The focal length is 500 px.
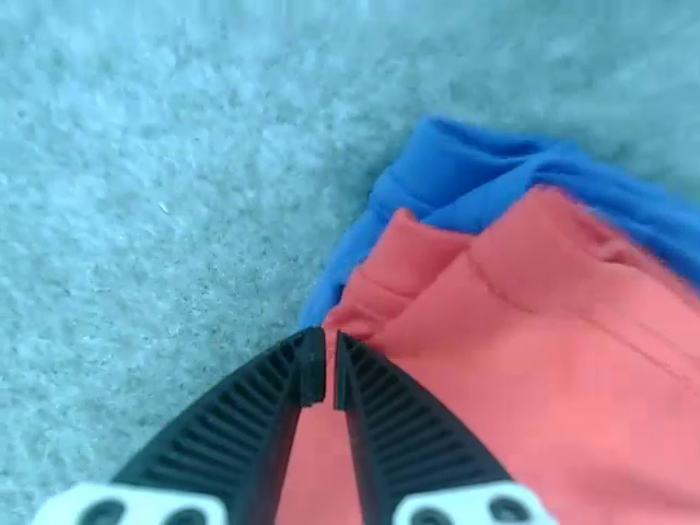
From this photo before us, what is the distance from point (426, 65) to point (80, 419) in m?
0.17

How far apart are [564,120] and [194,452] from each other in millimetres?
142

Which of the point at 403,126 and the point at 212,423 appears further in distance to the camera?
the point at 403,126

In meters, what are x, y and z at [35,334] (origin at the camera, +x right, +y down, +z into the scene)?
(-0.106, 0.026, 0.170)

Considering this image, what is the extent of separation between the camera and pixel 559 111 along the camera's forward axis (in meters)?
0.16

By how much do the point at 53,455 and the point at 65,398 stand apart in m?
0.03

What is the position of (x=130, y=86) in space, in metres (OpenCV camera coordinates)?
(-0.064, -0.051, 0.147)

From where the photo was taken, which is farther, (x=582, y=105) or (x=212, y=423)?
(x=582, y=105)

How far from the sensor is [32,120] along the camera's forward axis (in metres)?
0.15

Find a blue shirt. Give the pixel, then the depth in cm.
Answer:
(471, 163), 13.7 cm

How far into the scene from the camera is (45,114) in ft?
0.48

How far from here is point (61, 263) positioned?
0.16m

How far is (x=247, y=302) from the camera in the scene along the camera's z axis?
0.17 metres

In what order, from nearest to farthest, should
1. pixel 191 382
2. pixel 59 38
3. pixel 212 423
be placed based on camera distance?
pixel 212 423, pixel 59 38, pixel 191 382

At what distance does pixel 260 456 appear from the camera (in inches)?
3.47

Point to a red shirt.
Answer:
(524, 372)

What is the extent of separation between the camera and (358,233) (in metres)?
0.16

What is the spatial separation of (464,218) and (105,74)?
0.11m

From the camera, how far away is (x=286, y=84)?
14.9 cm
